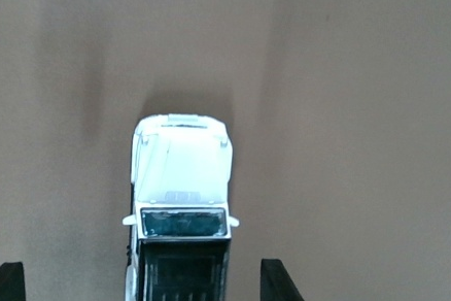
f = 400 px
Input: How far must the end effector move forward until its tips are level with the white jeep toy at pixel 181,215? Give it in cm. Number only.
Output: 3.0
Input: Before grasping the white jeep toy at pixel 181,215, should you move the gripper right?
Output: yes
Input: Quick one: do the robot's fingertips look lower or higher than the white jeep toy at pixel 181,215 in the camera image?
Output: lower
